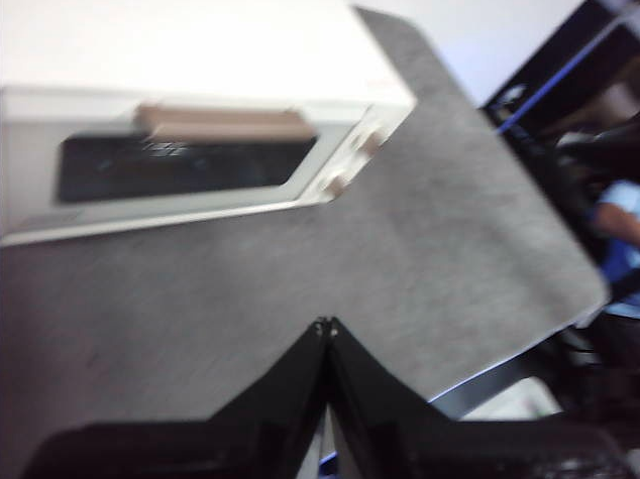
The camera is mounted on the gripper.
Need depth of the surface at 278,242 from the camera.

Its depth is about 535 millimetres.

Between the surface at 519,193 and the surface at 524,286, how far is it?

Close to 242 millimetres.

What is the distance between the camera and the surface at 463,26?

Approximately 1222 millimetres.

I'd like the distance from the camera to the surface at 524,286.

About 747 millimetres from the camera.

